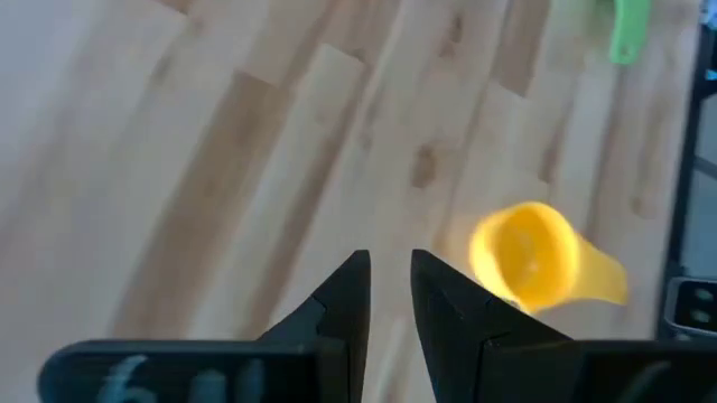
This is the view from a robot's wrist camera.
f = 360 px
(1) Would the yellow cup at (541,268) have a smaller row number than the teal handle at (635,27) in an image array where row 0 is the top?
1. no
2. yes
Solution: 1
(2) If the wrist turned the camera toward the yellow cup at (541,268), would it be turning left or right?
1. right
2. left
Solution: 1
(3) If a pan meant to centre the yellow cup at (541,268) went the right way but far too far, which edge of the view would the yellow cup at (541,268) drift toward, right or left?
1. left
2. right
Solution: 1
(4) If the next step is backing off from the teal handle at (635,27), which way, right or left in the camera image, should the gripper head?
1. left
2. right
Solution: 1
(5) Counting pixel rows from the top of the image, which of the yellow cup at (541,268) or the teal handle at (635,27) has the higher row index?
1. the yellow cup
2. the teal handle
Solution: 1
